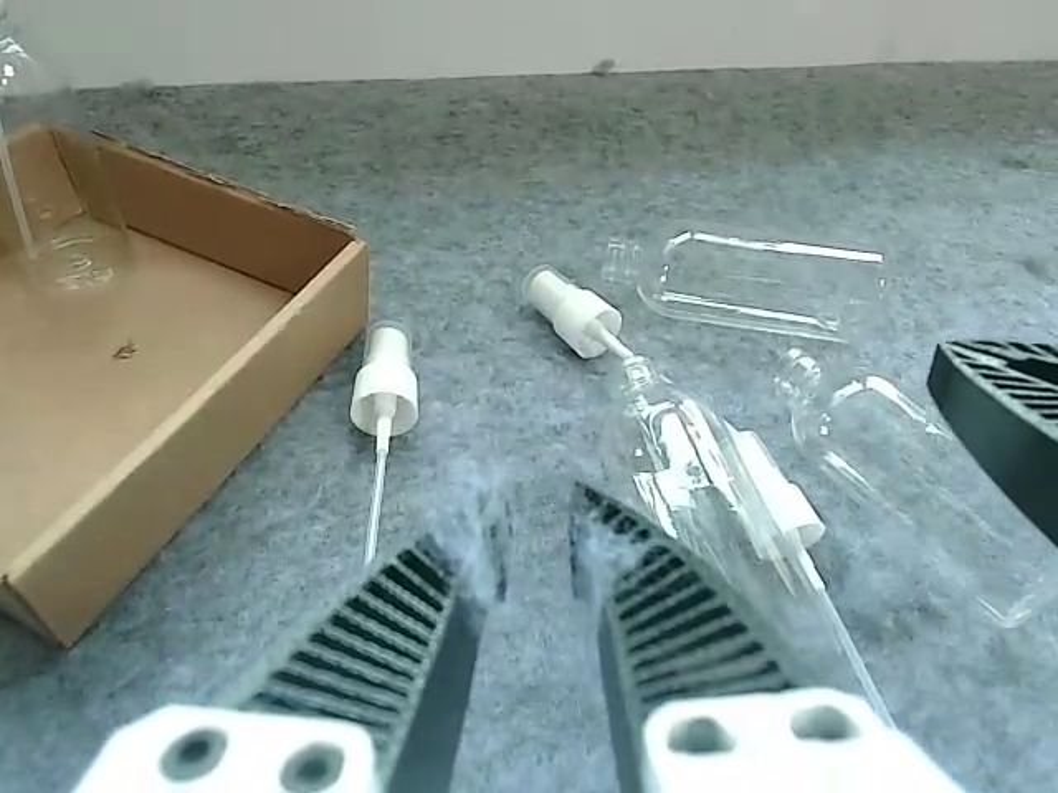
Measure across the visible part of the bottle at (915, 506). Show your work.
Actual span ~ 12.4 cm
Edges: (784, 360), (1019, 621)
Span in the image = sqrt((1019 - 784)**2 + (621 - 360)**2) = 351 px
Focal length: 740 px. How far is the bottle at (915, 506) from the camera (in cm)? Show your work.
Depth = focal length * actual span / span in the image = 740 * 12.4 / 351 = 26.1 cm
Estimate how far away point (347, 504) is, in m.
0.244
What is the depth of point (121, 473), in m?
0.194
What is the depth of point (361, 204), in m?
0.354
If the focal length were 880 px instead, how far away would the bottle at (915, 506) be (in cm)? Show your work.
Depth = focal length * actual span / span in the image = 880 * 12.4 / 351 = 31.1 cm
